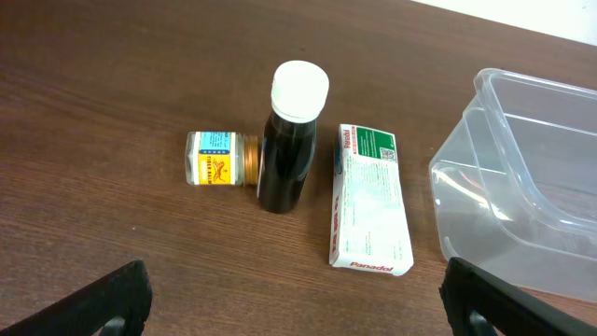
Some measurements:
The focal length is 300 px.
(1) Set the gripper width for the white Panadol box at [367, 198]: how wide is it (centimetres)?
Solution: Probably around 5.3cm.
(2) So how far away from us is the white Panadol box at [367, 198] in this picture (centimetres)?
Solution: The white Panadol box at [367, 198] sits about 22.4cm away.
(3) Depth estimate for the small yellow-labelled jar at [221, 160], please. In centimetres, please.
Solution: It's roughly 21.1cm from the lens.
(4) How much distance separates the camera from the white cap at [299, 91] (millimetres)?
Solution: Depth: 159mm.
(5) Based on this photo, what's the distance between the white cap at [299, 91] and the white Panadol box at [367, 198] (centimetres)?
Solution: It comes to 10.3cm.
